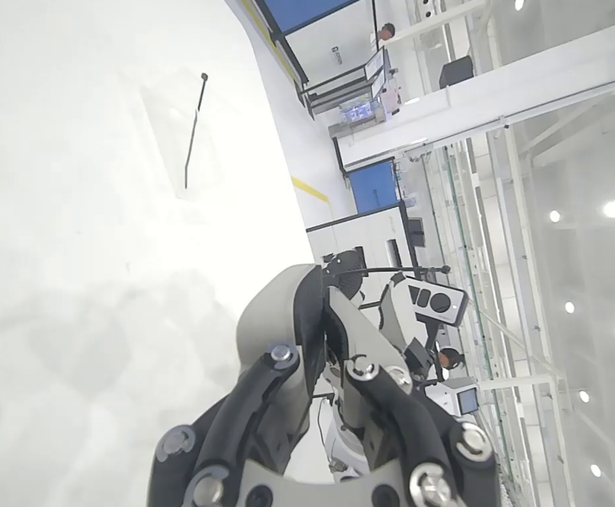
Query: is pixel (91,367) nearer to camera compared to pixel (598,121)
Yes or no?
Result: Yes
Query: Would you say pixel (399,179) sits under 9.7 metres away from the camera? Yes or no?
Result: Yes
Query: So how far away from us is pixel (422,58) in this picture? No need to be exact. Reply in plain English.
Result: Pixel (422,58) sits about 4.3 metres away.
Query: What's the z-distance of pixel (502,238) from the camera? No need to be exact. Reply in plain English.
Result: Close to 4.4 metres.
Query: From this vantage point, how far off is pixel (530,124)? No need to be exact. Reply in plain English.
Result: 3.8 metres.
